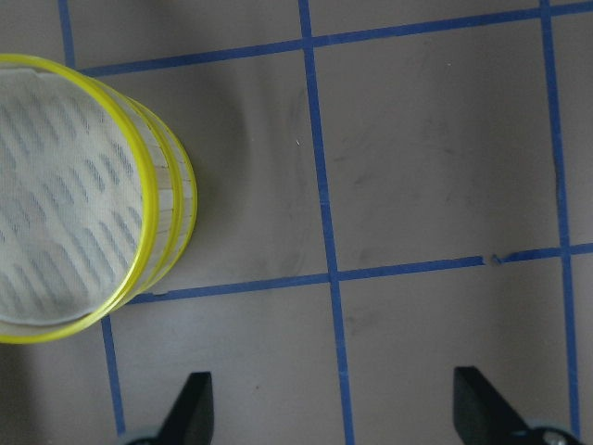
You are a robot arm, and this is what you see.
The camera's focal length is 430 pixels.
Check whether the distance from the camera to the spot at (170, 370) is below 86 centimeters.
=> yes
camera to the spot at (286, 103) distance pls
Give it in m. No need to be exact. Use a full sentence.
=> The spot at (286, 103) lies at roughly 0.43 meters from the camera.
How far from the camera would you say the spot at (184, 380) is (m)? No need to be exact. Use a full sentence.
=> In this image, the depth of the spot at (184, 380) is roughly 0.45 meters.
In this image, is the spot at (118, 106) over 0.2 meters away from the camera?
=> yes
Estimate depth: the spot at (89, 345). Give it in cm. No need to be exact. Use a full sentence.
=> In this image, the depth of the spot at (89, 345) is roughly 45 centimeters.
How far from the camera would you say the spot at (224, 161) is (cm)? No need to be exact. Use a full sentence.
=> The camera is separated from the spot at (224, 161) by 44 centimeters.
